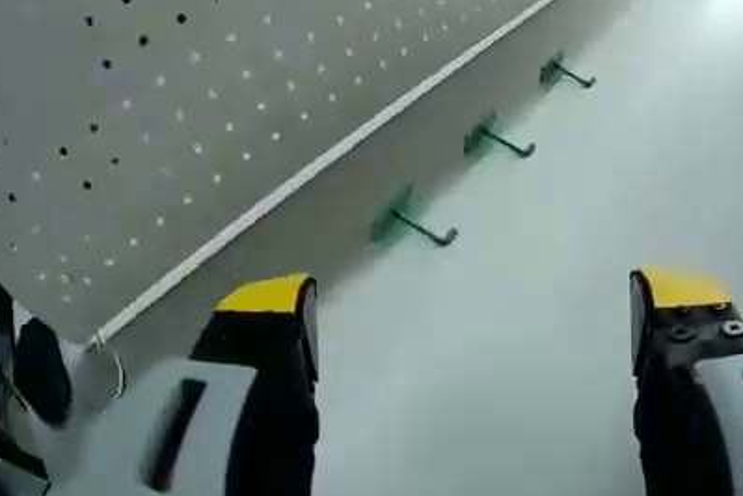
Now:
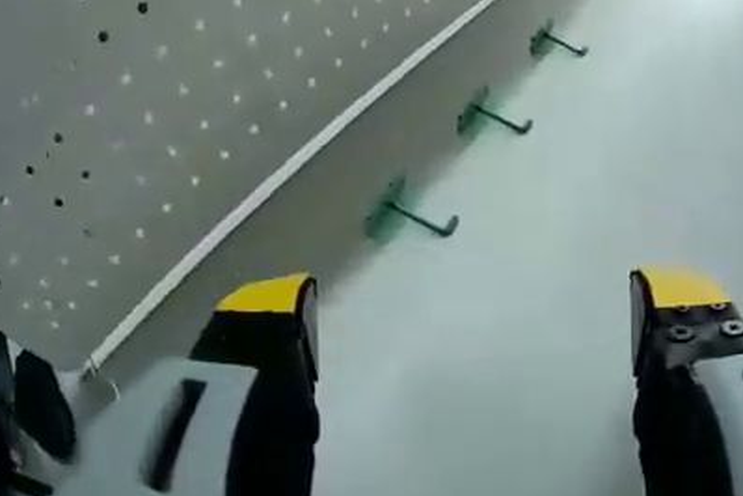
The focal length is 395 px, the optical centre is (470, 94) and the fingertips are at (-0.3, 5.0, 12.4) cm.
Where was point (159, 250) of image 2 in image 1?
[174, 240]
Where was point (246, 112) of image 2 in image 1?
[269, 120]
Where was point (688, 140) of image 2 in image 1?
[688, 169]
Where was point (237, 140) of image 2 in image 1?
[259, 144]
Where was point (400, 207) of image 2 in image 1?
[404, 217]
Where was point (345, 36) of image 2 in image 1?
[365, 56]
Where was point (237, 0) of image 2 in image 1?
[267, 18]
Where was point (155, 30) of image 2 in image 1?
[190, 39]
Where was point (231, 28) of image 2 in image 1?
[260, 43]
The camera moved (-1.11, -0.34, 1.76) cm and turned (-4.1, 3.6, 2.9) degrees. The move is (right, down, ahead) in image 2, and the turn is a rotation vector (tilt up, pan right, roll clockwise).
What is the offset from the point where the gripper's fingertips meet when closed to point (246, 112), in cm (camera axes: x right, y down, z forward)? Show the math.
Match in image 1: (269, 120)
Lens distortion: too large to triangulate
Depth by eye ~ 21.4 cm
Right of the camera ~ -13.7 cm
Down from the camera ~ 1.1 cm
Offset = (right, down, depth) - fingertips = (-13.7, 1.1, 21.4) - (-0.3, 5.0, 12.4) = (-13.4, -3.9, 9.0) cm
Between the fingers? no
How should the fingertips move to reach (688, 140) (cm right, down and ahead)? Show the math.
Match in image 1: (688, 169)
Lens distortion: noticeable, but triangulation still works here
Without the rotation = (688, 169) rotated by (4.1, -3.6, -2.9) degrees = (657, 128)
Shift in x = 657 - 688 = -31 px
Pixels from centre = 657 - 470 = 187 px
Depth = (focal length * move right - pixels from centre * move ahead) / shift = (395 * (-1.11) - 187 * 1.76) / (-31) = (-438.45 - 329.12) / (-31) = -767.57 / (-31) = 24.8 cm
Right of the camera ~ 15.5 cm
Down from the camera ~ 3.3 cm
Offset = (right, down, depth) - fingertips = (15.5, 3.3, 24.8) - (-0.3, 5.0, 12.4) = (15.8, -1.7, 12.4) cm
Between the fingers? no
